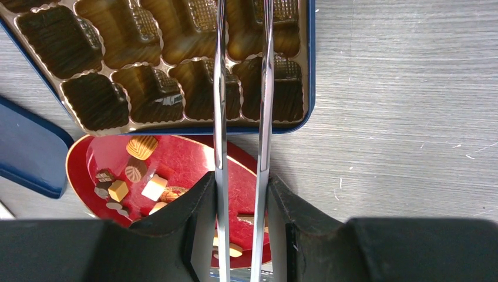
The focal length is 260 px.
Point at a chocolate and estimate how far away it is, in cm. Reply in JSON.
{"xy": [135, 170], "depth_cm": 30.2}
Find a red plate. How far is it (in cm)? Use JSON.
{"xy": [180, 161], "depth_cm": 29.6}
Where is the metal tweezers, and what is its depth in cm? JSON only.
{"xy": [218, 71], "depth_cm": 11.6}
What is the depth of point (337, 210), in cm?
30.4
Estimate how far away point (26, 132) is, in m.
0.320
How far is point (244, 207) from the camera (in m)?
0.332
